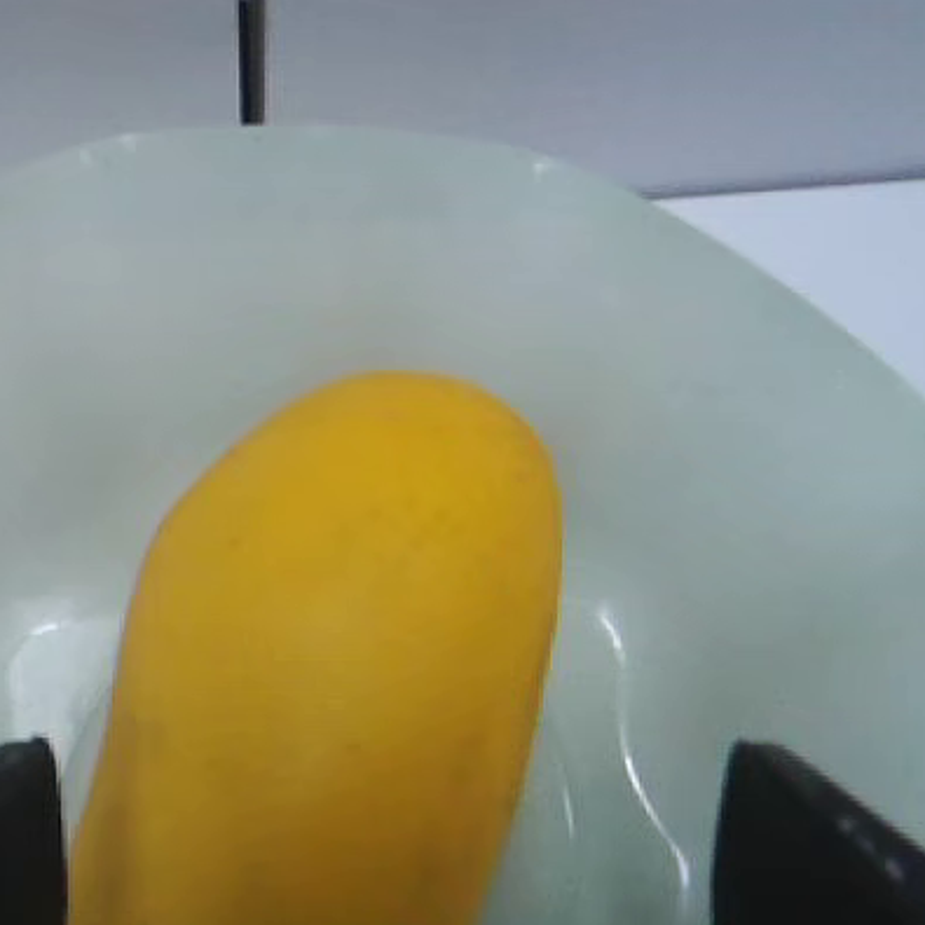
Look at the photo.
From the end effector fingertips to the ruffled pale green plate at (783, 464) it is 96 millimetres.
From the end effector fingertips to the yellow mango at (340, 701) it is 38 millimetres.
